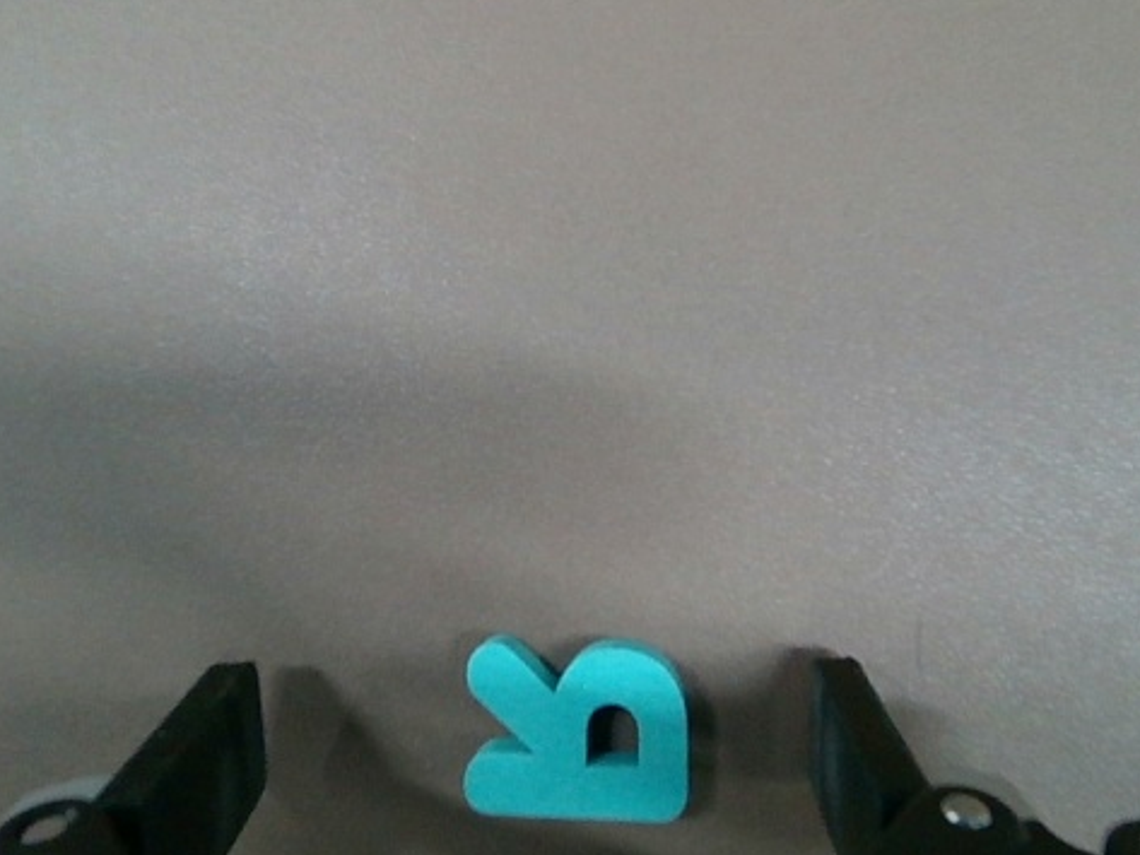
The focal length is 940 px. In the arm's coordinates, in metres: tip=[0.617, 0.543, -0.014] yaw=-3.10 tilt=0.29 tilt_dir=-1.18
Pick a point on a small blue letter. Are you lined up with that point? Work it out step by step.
Small blue letter: at (548, 774)
Going straight down, the gripper lands at: (536, 673)
Offset right in the picture ~ 0.004 m
Offset up in the picture ~ -0.012 m
Picture right, in the arm's axes = (cos(yaw), sin(yaw)) = (cos(-3.10), sin(-3.10)) = (-0.999, -0.042)
Picture up, in the arm's axes = (-sin(yaw), cos(yaw)) = (0.042, -0.999)
Move = offset right * picture right + offset up * picture up = 0.004 * (-0.999, -0.042) + (-0.012) * (0.042, -0.999) = (-0.005, 0.012) m
Target = tip + move = (0.617, 0.543) + (-0.005, 0.012) = (0.612, 0.555) m
Distance to move = sqrt((-0.005)**2 + 0.012**2) = 0.013 m
Lined up (within 0.02 m)? 0.013 < 0.02, so yes
